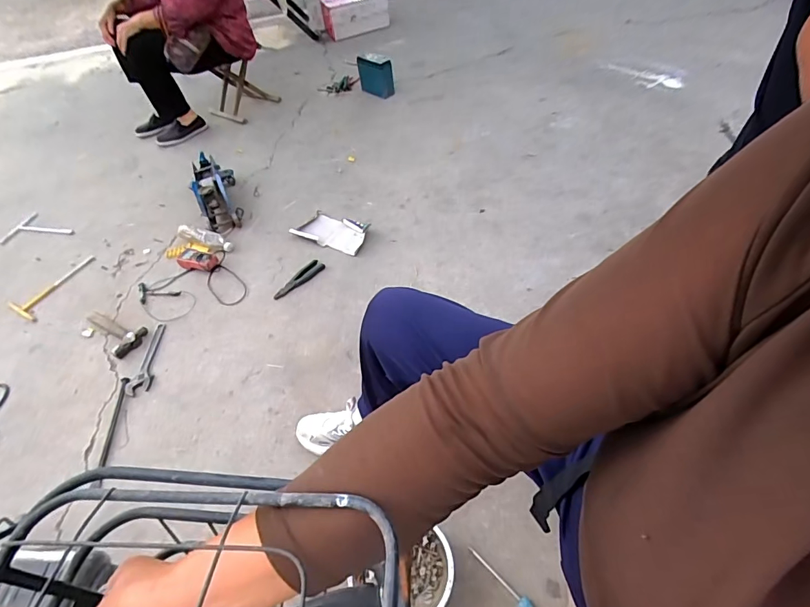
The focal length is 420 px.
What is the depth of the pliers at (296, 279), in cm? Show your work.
Edge pixels: (273, 299), (321, 262)
Actual span parallel to the image plane ≈ 18.8 cm
Span in the image = √((321 − 273)² + (299 − 262)²) = 61 px
Depth = focal length × actual span ÷ span in the image = 420 × 18.8 ÷ 61 = 129.4 cm
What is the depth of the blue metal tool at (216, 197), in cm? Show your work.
Edge pixels: (201, 151), (226, 231)
Actual span parallel to the image plane ≈ 30.5 cm
Span in the image = √((226 − 201)² + (231 − 151)²) = 84 px
Depth = focal length × actual span ÷ span in the image = 420 × 30.5 ÷ 84 = 152.5 cm
